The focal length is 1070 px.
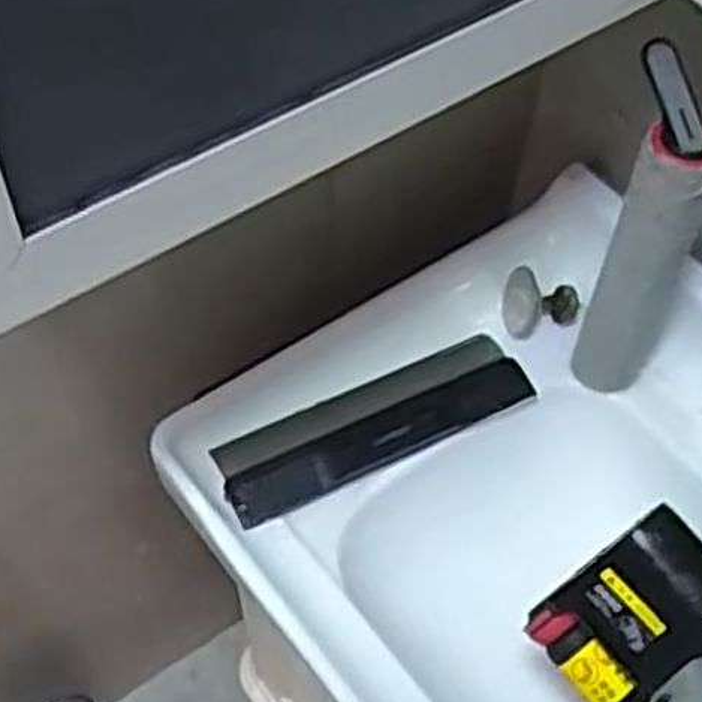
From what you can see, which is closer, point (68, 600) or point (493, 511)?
point (493, 511)

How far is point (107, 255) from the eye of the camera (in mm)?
522

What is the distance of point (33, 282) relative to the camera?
0.501 m

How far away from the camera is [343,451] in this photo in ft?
2.839

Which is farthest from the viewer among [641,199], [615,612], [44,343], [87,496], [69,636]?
[69,636]

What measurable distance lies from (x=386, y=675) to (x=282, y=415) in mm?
232

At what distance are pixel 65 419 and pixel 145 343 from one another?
0.098 metres

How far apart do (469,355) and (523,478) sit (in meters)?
0.118

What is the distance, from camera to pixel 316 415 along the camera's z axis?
911mm

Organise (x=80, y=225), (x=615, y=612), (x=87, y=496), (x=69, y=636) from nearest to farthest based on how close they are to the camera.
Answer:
(x=80, y=225)
(x=615, y=612)
(x=87, y=496)
(x=69, y=636)

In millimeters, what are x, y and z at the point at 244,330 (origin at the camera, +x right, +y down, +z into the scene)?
(-95, -18, 965)

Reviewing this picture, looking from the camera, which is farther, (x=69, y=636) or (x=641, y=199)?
(x=69, y=636)

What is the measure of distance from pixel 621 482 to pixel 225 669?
83.9 centimetres

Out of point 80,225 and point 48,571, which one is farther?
point 48,571

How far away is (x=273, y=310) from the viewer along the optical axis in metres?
0.975

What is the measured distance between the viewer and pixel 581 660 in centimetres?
70.4

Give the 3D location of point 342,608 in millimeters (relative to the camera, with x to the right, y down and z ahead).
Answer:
(-7, 197, 810)

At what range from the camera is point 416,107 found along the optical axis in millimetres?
589

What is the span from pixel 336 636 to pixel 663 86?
18.32 inches

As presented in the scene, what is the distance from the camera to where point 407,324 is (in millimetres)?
940

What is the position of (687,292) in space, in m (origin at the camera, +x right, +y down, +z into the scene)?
(0.285, -0.049, 0.899)

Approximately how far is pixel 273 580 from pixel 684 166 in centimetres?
42.5

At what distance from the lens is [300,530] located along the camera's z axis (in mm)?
861
